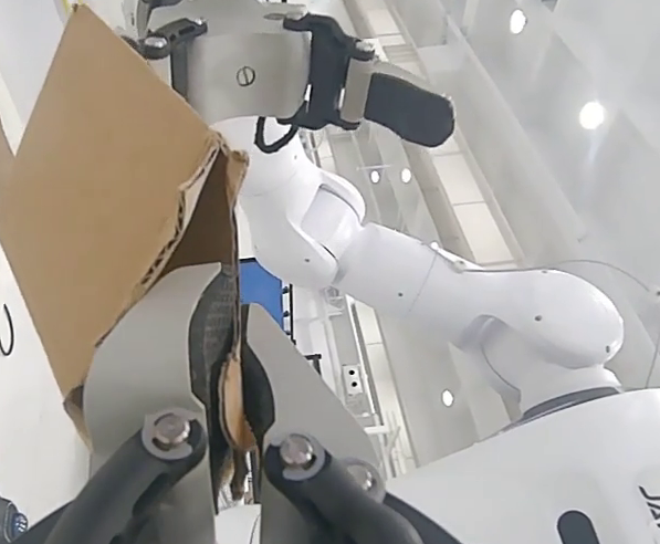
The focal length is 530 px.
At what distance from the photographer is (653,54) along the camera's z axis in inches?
176.25

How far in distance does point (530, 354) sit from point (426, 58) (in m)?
6.727

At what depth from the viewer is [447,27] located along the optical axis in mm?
6528

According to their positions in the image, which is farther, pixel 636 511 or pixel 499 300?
pixel 499 300

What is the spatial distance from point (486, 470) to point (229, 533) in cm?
23.7

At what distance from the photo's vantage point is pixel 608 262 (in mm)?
5088

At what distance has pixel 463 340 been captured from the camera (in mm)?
604

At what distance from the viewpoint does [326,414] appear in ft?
0.316

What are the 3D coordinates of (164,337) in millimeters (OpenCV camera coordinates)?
(-32, 13, 98)

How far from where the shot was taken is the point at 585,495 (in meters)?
0.403

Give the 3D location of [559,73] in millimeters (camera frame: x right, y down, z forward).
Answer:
(2084, -1807, 5308)

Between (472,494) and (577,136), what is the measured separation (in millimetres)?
5445

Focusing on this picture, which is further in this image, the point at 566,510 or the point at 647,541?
the point at 566,510

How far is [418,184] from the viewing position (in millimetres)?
6696

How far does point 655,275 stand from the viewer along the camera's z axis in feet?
15.601

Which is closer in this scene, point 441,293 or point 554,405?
point 554,405

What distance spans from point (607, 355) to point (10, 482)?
577 mm

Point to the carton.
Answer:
(105, 196)
